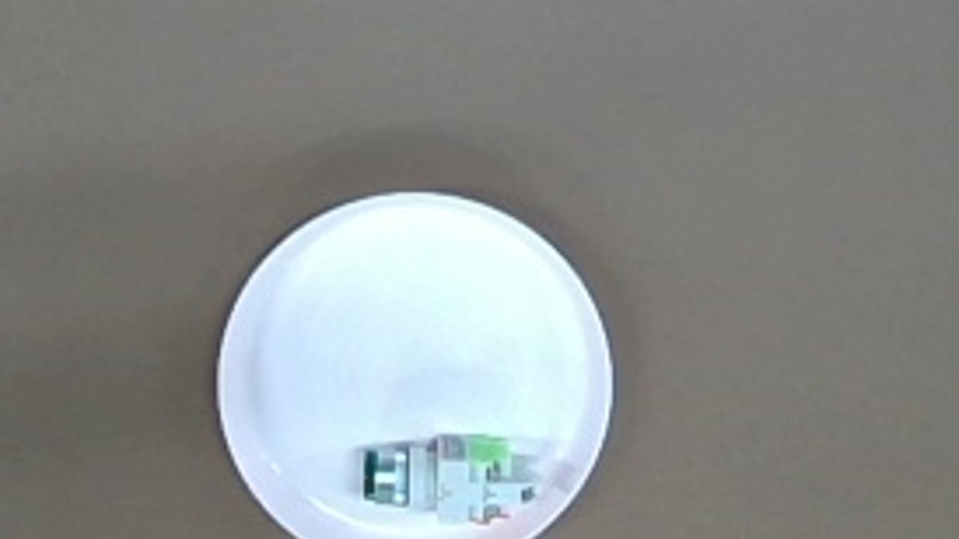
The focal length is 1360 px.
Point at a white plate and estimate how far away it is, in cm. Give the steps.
Pixel: (411, 313)
Endpoints: (218, 385), (610, 385)
Apparent size = 610 - 218 = 392 px
Real size ≈ 18.5 cm
Depth = focal length * real size / apparent size = 1360 * 18.5 / 392 = 64.2 cm
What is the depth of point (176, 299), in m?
0.648
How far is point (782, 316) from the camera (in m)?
0.648
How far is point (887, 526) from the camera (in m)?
0.657
